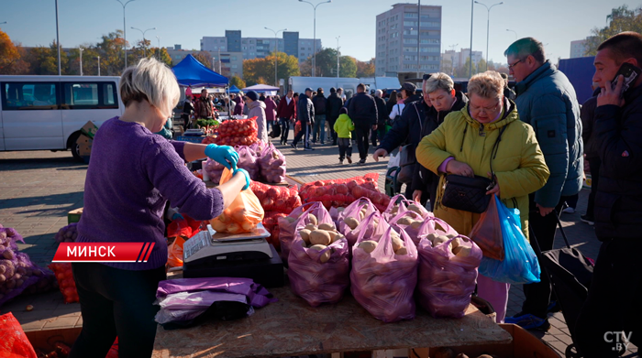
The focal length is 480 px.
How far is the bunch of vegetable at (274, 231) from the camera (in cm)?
332.7
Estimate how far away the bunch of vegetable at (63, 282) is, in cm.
434.0
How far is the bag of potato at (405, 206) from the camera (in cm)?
291.0
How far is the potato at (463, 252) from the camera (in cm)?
218.8
